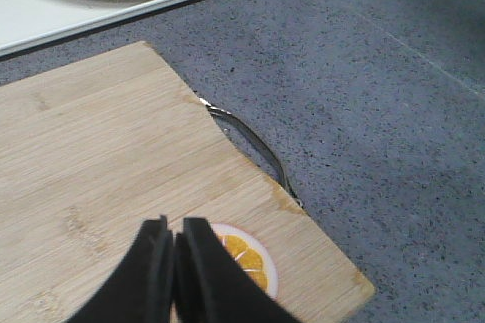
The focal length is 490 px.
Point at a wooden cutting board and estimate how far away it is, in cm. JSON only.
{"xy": [0, 199], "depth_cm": 27.8}
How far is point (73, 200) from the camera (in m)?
0.28
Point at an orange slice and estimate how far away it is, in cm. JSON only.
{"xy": [243, 246], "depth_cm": 26.5}
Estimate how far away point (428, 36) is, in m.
0.44
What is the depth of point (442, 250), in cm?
29.5
